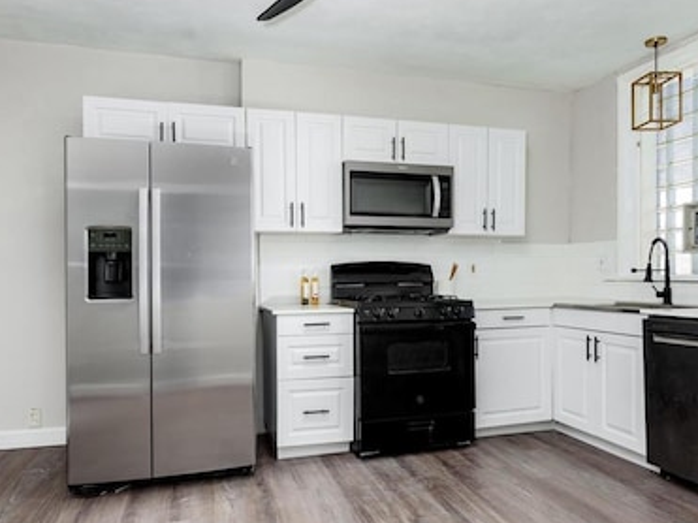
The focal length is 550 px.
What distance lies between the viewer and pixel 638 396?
3204 mm

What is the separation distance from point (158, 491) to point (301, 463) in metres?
0.84

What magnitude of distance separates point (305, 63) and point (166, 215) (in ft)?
5.58

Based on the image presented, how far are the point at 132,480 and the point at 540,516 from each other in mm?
2075

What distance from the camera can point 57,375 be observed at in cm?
365

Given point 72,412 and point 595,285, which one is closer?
point 72,412

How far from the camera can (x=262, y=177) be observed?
143 inches

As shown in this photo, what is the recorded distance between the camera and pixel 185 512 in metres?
2.63

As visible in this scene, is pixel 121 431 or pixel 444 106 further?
pixel 444 106

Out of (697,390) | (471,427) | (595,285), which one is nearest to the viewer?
(697,390)

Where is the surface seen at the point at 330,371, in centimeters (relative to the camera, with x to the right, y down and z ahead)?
(-12, 69, 342)

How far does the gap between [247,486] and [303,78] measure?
2.77m

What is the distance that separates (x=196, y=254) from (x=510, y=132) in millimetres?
2538

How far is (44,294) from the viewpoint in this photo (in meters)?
3.63

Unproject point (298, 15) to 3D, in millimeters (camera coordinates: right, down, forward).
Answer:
(-300, -1434, 3233)

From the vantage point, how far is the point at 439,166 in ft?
12.8

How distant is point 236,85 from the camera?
13.2 ft

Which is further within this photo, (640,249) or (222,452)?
(640,249)

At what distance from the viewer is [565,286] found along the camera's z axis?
181 inches

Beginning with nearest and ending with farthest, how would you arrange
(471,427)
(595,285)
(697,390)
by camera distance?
(697,390), (471,427), (595,285)

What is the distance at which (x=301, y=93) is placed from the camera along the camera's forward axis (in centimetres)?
401

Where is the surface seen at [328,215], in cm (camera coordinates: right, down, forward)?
(-15, -31, 377)

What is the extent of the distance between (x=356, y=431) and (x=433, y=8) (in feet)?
8.32
